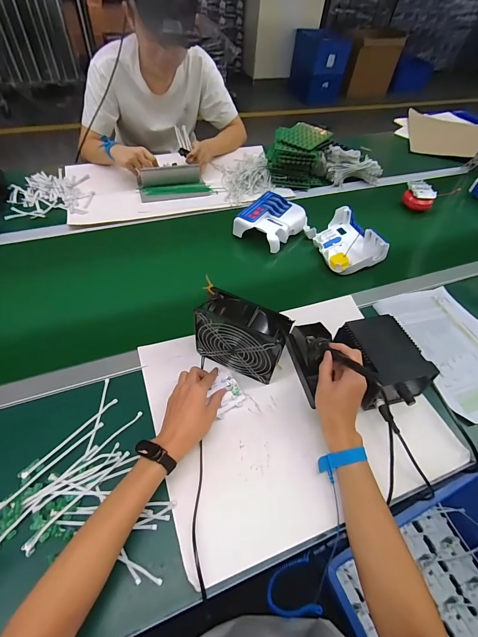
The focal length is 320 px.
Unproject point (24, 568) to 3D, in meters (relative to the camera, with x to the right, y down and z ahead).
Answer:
(-0.272, 0.317, 0.401)

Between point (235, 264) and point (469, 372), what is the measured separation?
0.57 meters

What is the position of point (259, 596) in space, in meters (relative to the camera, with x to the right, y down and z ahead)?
(0.034, 0.465, 0.529)

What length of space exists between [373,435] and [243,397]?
23.2 cm

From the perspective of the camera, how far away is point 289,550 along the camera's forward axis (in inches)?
17.18

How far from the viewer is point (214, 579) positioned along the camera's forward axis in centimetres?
40.3

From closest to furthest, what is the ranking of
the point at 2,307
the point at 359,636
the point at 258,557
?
the point at 258,557 < the point at 359,636 < the point at 2,307

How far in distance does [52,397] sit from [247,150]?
100.0 centimetres

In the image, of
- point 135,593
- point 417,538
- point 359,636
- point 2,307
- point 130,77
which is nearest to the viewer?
point 135,593

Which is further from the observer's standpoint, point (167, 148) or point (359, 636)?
point (167, 148)

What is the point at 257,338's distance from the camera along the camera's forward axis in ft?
1.60

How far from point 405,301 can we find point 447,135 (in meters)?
0.99

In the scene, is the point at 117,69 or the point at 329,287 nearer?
the point at 329,287

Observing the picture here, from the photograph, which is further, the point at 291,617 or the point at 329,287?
the point at 329,287

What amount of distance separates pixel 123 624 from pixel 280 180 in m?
1.05

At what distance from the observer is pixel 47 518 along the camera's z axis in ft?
1.40

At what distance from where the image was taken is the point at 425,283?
78.1 centimetres

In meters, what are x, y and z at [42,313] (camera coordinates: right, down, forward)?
(-0.555, -0.014, 0.896)

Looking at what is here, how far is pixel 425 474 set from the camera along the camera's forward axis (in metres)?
0.49

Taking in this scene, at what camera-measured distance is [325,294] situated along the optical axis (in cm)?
83.6

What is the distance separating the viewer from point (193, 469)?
1.591 ft

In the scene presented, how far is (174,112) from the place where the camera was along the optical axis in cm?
108.5

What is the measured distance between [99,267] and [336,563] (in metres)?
0.86
